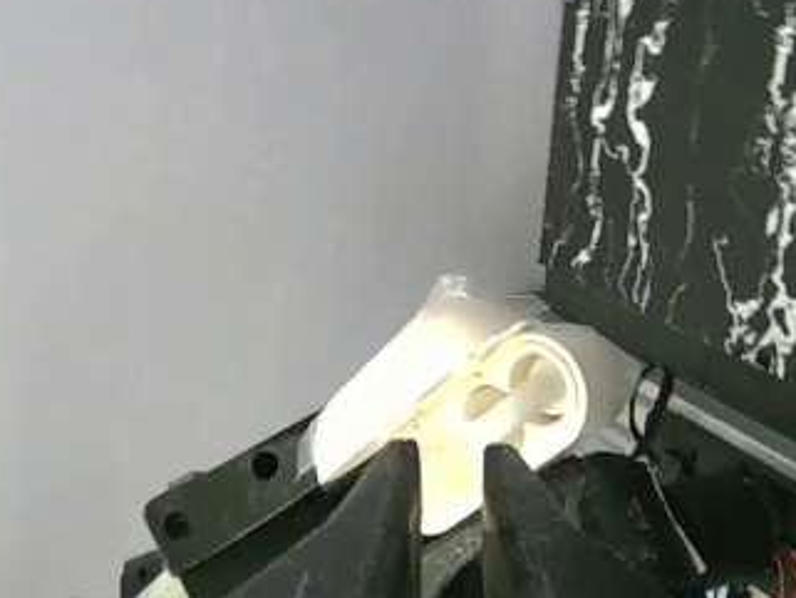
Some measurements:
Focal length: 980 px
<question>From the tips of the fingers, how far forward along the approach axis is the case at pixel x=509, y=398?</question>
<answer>2.9 cm.</answer>
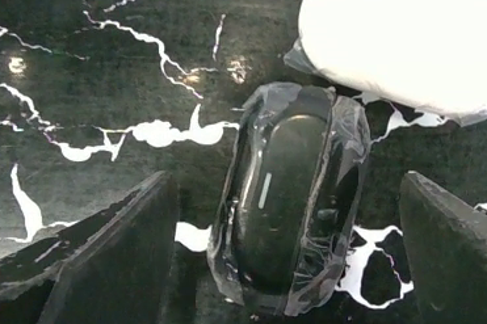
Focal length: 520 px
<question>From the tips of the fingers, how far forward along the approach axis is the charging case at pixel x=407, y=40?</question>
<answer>3.6 cm.</answer>
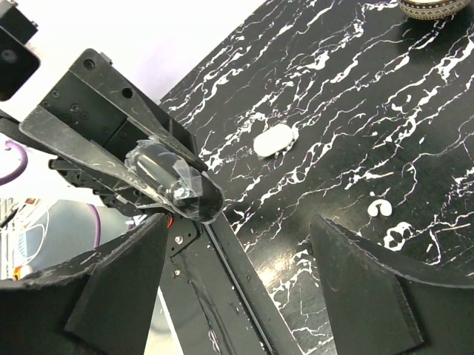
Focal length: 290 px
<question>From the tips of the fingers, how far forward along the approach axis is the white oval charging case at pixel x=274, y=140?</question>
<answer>26.9 cm.</answer>
